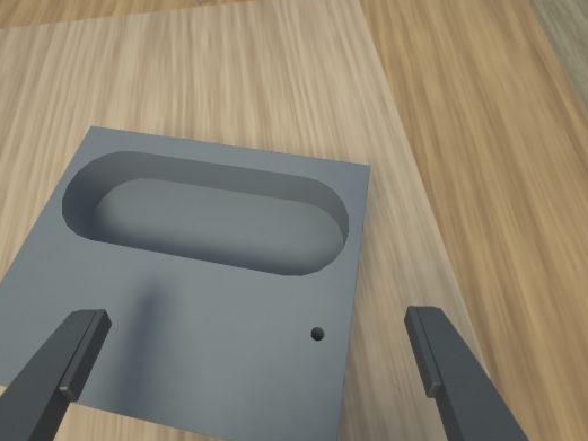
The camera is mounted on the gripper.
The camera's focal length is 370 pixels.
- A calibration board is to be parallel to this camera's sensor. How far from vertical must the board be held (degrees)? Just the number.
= 64
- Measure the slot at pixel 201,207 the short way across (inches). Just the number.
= 1.9
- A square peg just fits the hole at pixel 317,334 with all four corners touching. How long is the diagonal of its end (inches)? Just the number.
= 0.2
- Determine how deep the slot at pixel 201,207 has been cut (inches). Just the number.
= 1.0
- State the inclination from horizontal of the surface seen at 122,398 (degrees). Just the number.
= 0
